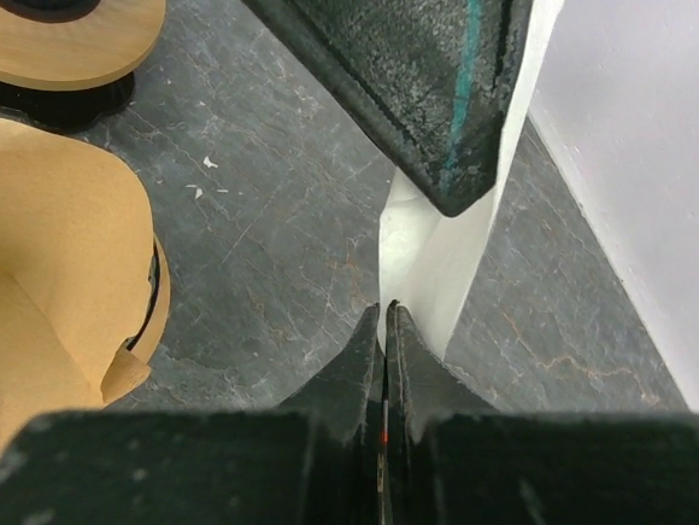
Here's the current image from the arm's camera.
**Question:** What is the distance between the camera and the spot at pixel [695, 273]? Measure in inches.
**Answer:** 21.5 in.

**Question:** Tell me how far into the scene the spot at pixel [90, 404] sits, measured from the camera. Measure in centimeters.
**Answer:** 16.9 cm.

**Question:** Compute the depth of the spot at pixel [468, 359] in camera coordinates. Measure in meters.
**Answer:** 0.467 m.

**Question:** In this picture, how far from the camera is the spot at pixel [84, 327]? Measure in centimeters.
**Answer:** 19.1 cm.

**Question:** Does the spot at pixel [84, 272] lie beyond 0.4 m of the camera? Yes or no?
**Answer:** No.

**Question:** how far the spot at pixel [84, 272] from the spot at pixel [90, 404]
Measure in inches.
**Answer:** 2.2 in.

